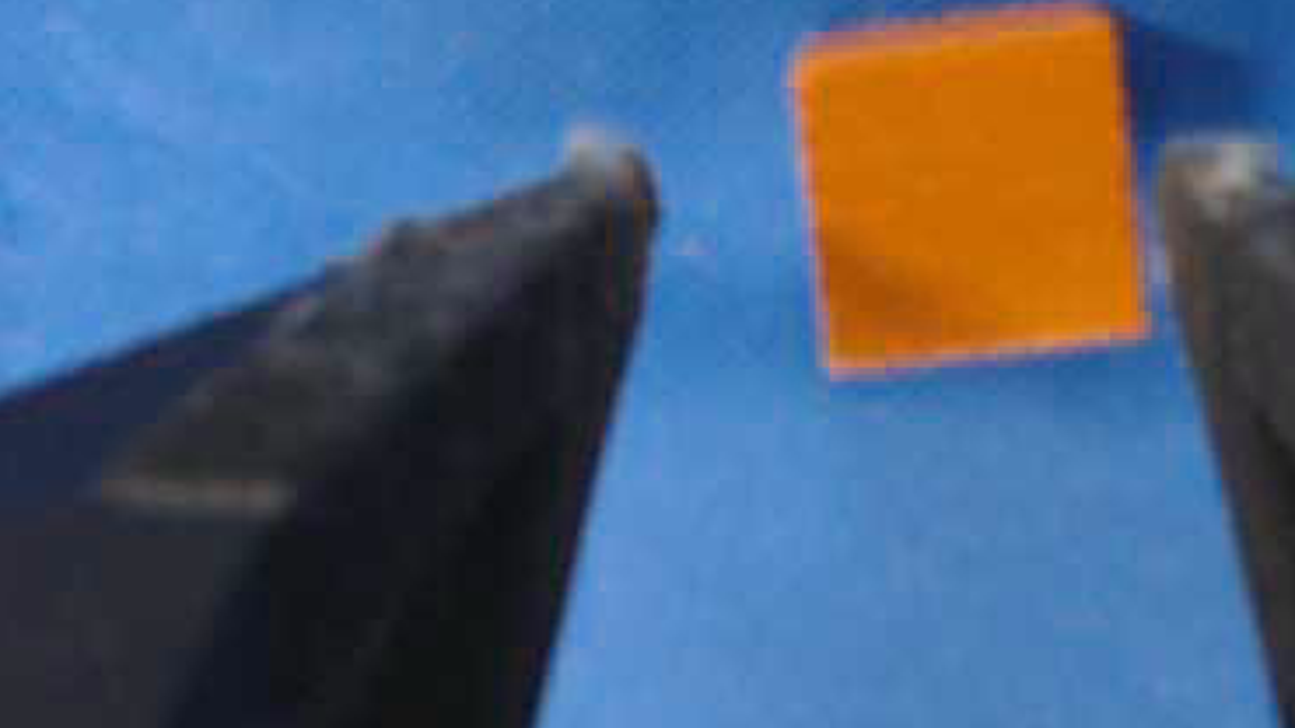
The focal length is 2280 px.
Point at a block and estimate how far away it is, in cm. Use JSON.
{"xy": [967, 166], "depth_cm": 17.5}
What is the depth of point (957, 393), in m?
0.205
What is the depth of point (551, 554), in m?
0.133
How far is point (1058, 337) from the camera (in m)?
0.176
